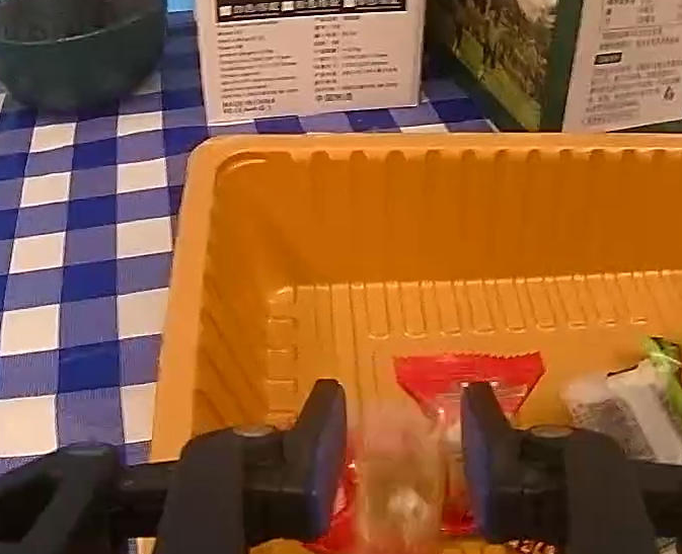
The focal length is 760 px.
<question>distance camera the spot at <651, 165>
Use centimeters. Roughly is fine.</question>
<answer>around 31 centimeters</answer>
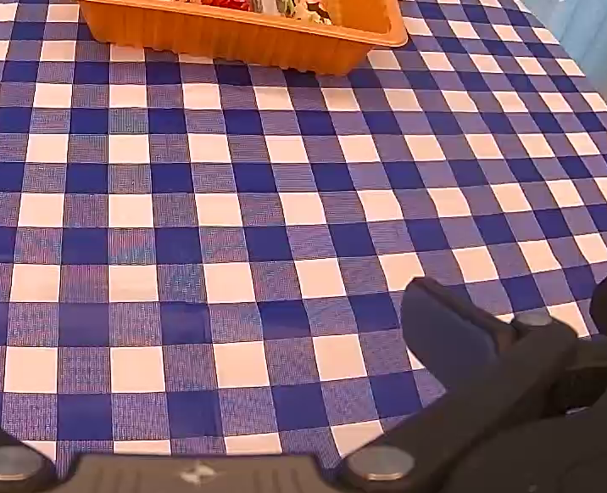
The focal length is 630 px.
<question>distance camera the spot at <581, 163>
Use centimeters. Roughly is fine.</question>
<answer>around 51 centimeters</answer>
